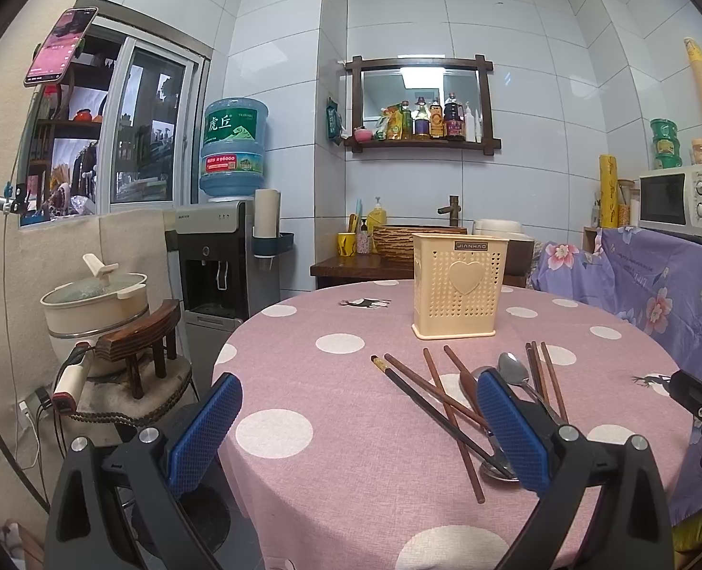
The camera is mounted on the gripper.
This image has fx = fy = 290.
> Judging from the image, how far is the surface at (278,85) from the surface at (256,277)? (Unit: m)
0.838 m
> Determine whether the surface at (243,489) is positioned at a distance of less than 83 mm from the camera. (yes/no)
no
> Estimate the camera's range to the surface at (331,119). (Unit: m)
1.114 m
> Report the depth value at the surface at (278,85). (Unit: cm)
102.5 cm
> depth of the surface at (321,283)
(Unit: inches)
46.0 in
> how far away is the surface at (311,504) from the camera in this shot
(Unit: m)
0.155 m
